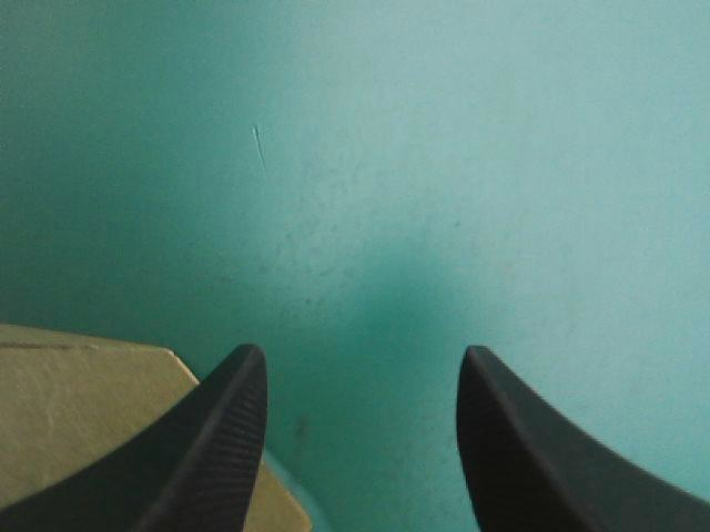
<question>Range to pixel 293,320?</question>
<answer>around 25.6 cm</answer>
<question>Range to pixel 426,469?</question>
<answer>around 24.8 cm</answer>
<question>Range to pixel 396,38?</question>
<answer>around 25.9 cm</answer>
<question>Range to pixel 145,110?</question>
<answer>around 26.8 cm</answer>
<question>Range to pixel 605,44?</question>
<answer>around 25.1 cm</answer>
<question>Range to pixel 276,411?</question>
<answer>around 25.5 cm</answer>
